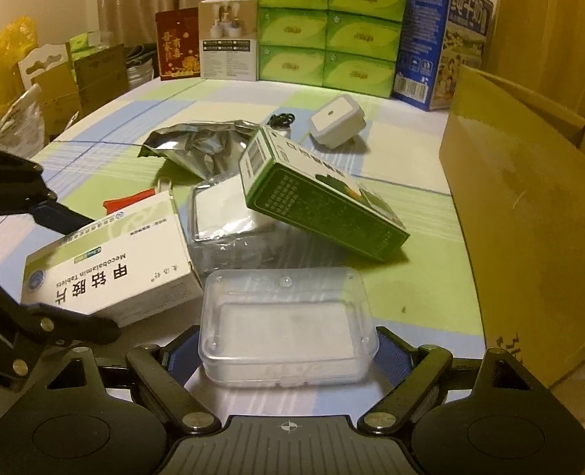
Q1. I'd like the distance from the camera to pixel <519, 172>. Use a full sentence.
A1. The estimated depth of pixel <519, 172> from the camera is 15 cm.

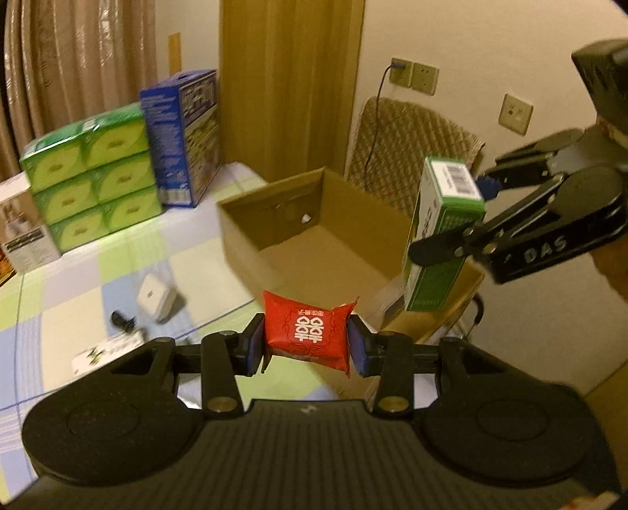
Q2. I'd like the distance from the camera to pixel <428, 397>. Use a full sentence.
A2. The estimated depth of pixel <428, 397> from the camera is 33 cm.

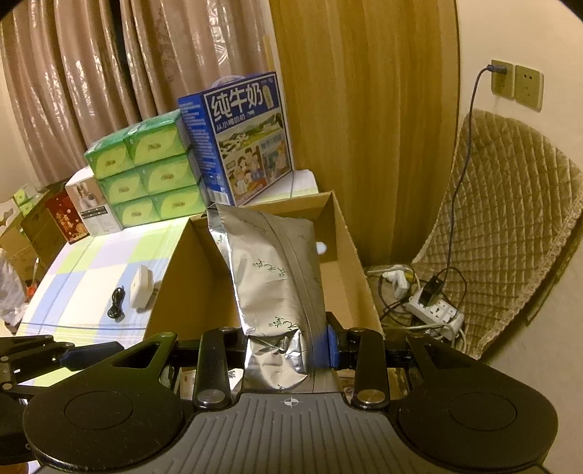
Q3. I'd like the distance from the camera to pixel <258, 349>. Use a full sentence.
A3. The estimated depth of pixel <258, 349> from the camera is 10 cm.

